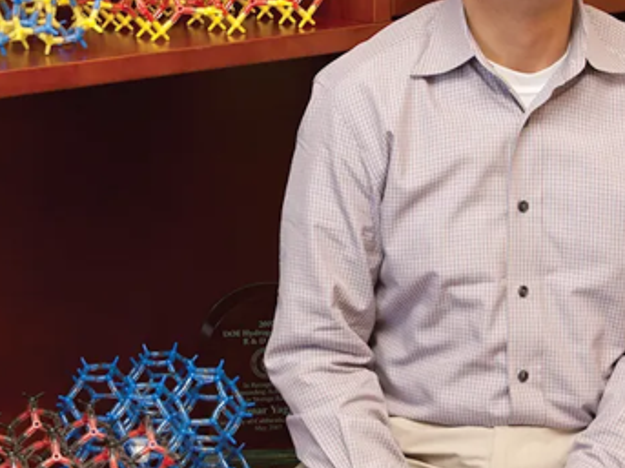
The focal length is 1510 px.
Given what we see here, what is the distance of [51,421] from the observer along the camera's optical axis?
1756 mm

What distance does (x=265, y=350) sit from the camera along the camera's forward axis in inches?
70.5

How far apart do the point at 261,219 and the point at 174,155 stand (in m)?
0.18

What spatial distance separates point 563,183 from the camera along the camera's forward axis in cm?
161

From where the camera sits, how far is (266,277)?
6.91 feet

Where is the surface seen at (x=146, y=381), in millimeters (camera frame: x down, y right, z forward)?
(185, -208, 1889)

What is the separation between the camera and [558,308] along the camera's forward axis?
1613 mm

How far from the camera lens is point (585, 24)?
1650 millimetres

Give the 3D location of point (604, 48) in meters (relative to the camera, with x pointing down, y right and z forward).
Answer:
(-0.20, 0.31, 1.65)

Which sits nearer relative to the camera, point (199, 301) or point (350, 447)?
point (350, 447)

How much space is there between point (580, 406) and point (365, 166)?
34cm

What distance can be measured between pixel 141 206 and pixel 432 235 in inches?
19.9

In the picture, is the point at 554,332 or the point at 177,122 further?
the point at 177,122

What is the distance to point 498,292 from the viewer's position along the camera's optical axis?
5.25 feet

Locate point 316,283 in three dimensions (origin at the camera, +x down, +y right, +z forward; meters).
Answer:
(0.05, 0.00, 1.59)

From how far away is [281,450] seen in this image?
6.31 feet

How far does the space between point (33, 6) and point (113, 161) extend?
0.42 m

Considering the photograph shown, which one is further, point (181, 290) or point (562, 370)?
point (181, 290)

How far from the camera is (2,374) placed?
190cm

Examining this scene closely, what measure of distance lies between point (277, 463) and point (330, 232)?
0.44 metres

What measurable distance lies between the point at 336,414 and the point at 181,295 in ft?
1.70
